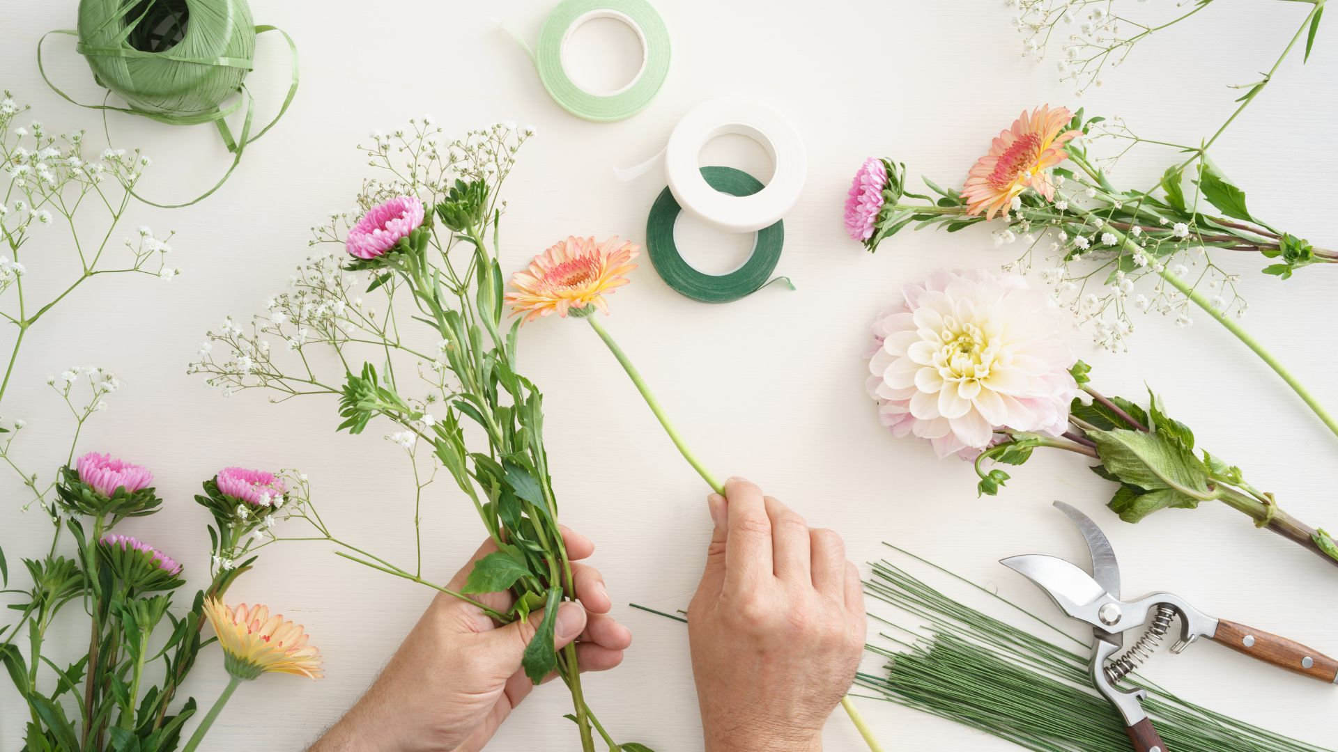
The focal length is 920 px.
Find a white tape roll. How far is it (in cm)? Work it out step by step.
Position in the image: (752, 129)
Edge pixels: (665, 146), (803, 184)
Span in pixels = sqrt((803 - 665)**2 + (184 - 146)**2) = 143 px
Actual span ~ 7.3 cm
Distance = focal length * actual span / span in pixels = 920 * 7.3 / 143 = 47.0 cm
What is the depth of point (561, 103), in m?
0.482
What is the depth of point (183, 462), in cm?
49.0
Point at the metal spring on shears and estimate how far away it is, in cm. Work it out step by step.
Position in the image: (1141, 647)
Edge pixels: (1109, 682), (1173, 609)
Span in pixels = sqrt((1173 - 1109)**2 + (682 - 609)**2) = 97 px
Actual span ~ 5.1 cm
Distance = focal length * actual span / span in pixels = 920 * 5.1 / 97 = 48.4 cm
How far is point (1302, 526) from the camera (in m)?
0.489
